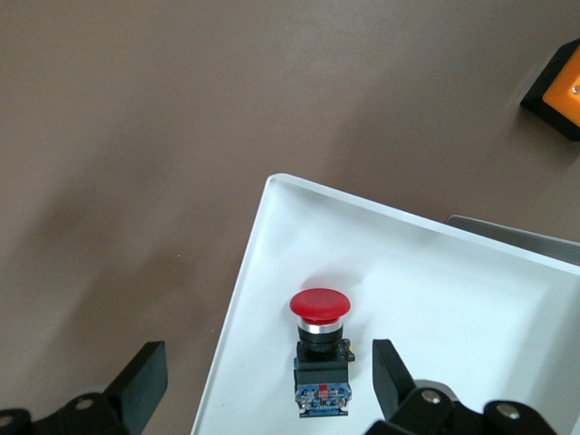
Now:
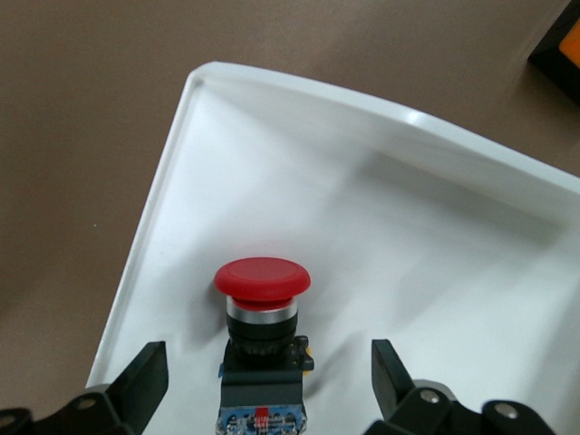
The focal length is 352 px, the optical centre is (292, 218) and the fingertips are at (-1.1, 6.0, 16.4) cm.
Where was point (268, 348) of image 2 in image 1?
[326, 348]
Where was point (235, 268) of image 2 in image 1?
[302, 297]
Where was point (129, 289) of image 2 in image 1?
[232, 313]
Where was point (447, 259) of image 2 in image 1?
[445, 284]
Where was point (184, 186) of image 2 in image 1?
[267, 246]
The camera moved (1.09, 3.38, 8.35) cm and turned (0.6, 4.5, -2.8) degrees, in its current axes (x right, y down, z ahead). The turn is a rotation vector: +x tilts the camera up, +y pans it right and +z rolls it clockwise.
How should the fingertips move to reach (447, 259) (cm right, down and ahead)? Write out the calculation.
In image 1: (445, 284)
Lens distortion: small
Corrected for the turn = (445, 284) rotated by (-0.6, -4.5, 2.8) degrees = (410, 292)
Disparity in x = 410 − 447 = -37 px
Pixels from centre = 410 − 292 = 118 px
Depth = (focal length × move right − pixels from centre × move ahead) / disparity = (352 × 1.09 − 118 × 8.35) / (-37) = (383.68 − 985.3) / (-37) = -601.62 / (-37) = 16.3 cm
Right of the camera = (x − centre x) × depth / focal length = (447 − 292) × 16.3 / 352 = 7.2 cm
Down from the camera = (y − centre y) × depth / focal length = (259 − 218) × 16.3 / 352 = 1.9 cm
Offset = (right, down, depth) − fingertips = (7.2, 1.9, 16.3) − (-1.1, 6.0, 16.4) = (8.3, -4.1, -0.1) cm
Would the fingertips close on that exact spot? no
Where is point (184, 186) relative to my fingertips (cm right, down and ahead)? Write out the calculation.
In image 1: (267, 246)
Lens distortion: small
Corrected for the turn = (267, 246) rotated by (-0.6, -4.5, 2.8) degrees = (238, 248)
Disparity in y = 248 − 186 = 62 px
Pixels from centre = 248 − 218 = 30 px
Depth = (focal length × move down − pixels from centre × move ahead) / disparity = (352 × 3.38 − 30 × 8.35) / 62 = (1189.76 − 250.5) / 62 = 939.26 / 62 = 15.1 cm
Right of the camera = (x − centre x) × depth / focal length = (184 − 292) × 15.1 / 352 = -4.6 cm
Down from the camera = (y − centre y) × depth / focal length = (186 − 218) × 15.1 / 352 = -1.4 cm
Offset = (right, down, depth) − fingertips = (-4.6, -1.4, 15.1) − (-1.1, 6.0, 16.4) = (-3.5, -7.4, -1.3) cm
Would the fingertips close on that exact spot? no
